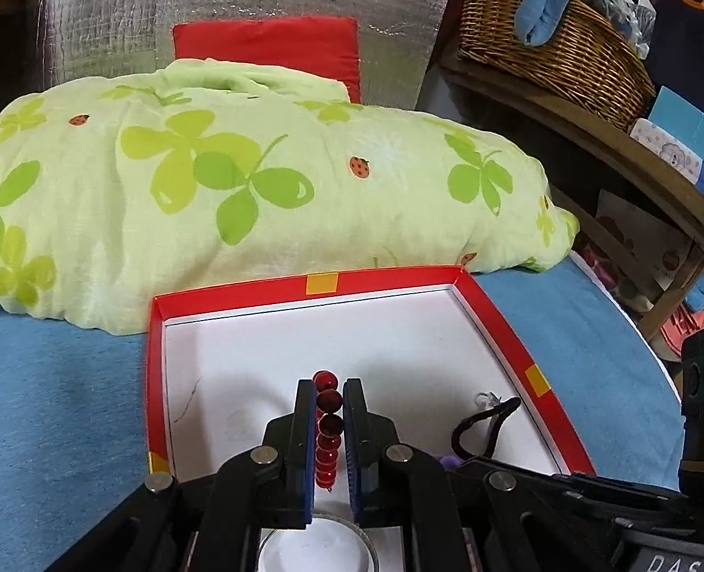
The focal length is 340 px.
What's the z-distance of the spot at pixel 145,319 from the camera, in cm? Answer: Approx. 21 cm.
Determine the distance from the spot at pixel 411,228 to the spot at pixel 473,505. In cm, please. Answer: Approx. 24 cm.
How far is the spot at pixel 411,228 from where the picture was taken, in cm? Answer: Approx. 28 cm.
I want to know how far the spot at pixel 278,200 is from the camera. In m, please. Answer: Approx. 0.24 m.
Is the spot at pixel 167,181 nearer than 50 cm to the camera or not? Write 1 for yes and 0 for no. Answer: 1
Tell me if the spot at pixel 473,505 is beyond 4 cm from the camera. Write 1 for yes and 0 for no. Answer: 1
